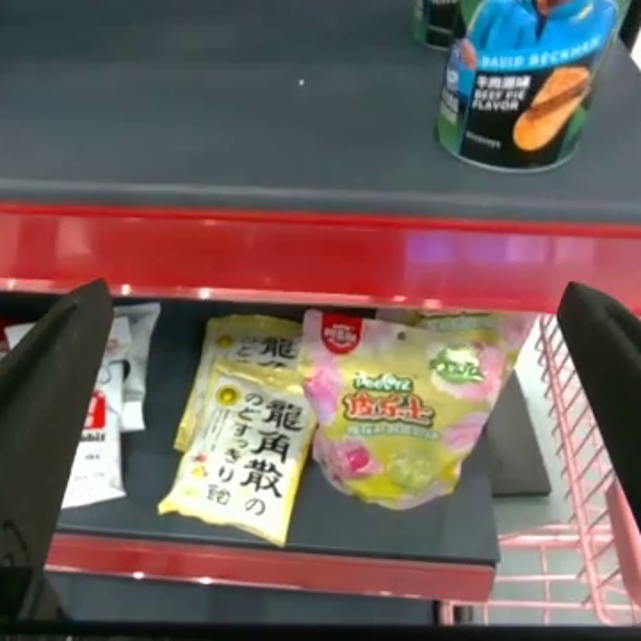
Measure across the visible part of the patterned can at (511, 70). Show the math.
Physical size: about 5.6 cm
Opposite edges: (455, 50), (586, 97)
Apparent size = sqrt((586 - 455)^2 + (97 - 50)^2) = 139 px
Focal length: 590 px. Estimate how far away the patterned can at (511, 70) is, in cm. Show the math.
Distance from the camera = focal length * physical size / apparent size = 590 * 5.6 / 139 = 23.8 cm
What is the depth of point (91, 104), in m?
0.32
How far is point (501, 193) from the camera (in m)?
0.25
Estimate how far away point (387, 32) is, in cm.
37.7
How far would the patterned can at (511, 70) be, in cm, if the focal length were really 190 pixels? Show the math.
Distance from the camera = focal length * physical size / apparent size = 190 * 5.6 / 139 = 7.7 cm
